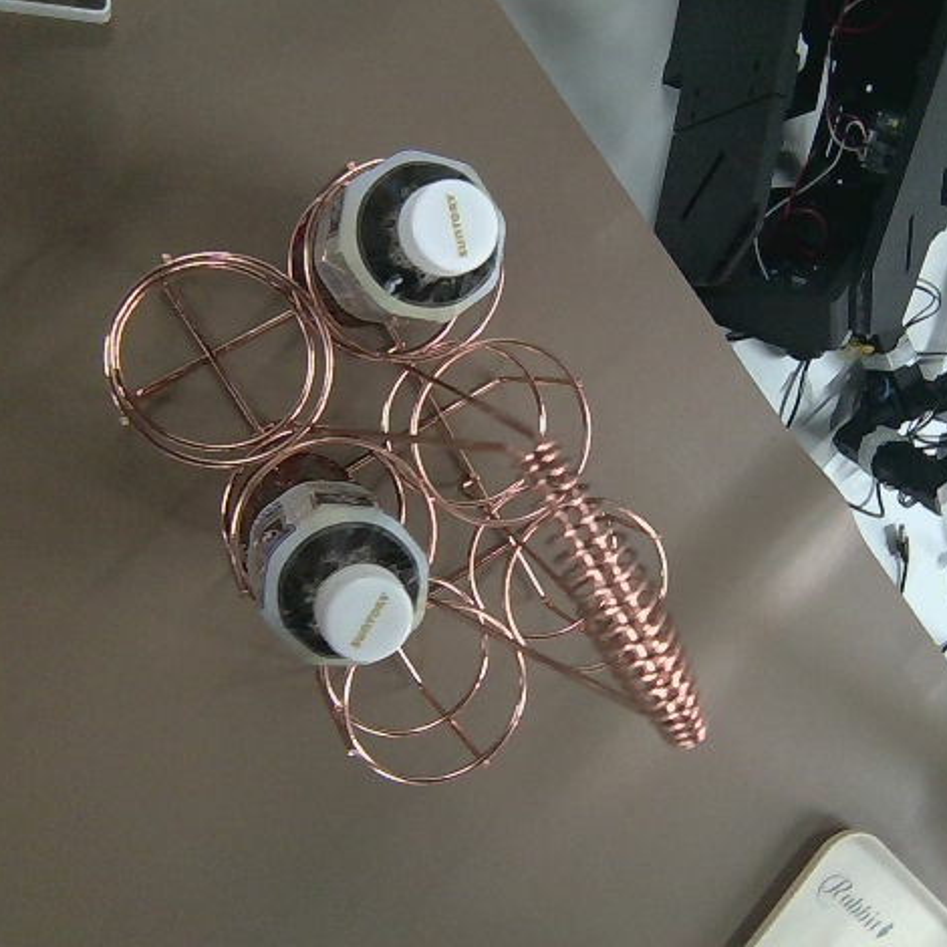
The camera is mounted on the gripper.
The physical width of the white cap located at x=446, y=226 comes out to 3.9 centimeters.
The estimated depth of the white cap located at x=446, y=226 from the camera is 35.7 centimeters.
